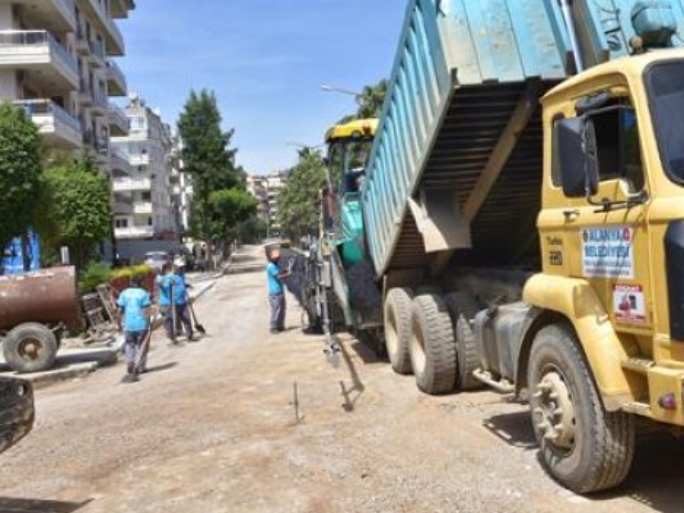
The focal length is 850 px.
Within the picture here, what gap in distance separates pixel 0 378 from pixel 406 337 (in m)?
4.89

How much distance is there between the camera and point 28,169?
66.2ft

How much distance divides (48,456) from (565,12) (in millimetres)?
5594

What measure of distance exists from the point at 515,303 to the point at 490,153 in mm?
1357

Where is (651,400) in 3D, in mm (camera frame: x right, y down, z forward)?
(1610, 750, 4291)

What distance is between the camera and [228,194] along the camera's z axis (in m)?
65.0

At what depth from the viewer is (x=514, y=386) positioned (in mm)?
6065

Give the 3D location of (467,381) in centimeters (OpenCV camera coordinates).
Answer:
(124, 123, 825)

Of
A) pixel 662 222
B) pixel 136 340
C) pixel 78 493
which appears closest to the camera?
pixel 662 222

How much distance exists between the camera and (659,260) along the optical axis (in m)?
4.21

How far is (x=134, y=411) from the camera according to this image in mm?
9174

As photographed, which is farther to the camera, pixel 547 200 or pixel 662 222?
pixel 547 200

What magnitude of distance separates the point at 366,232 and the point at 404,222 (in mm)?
1837

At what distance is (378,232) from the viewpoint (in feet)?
31.0

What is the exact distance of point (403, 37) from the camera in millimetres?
7631

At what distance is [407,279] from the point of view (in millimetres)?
9489

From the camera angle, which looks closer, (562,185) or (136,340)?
(562,185)

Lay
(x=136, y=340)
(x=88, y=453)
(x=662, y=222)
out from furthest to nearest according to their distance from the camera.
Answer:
1. (x=136, y=340)
2. (x=88, y=453)
3. (x=662, y=222)

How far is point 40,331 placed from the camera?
43.4 ft

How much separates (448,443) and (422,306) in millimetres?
2146

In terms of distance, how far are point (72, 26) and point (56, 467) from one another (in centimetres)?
3764

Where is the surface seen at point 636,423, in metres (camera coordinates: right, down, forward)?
(1.78, 1.01, 5.00)

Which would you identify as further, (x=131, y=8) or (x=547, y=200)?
(x=131, y=8)
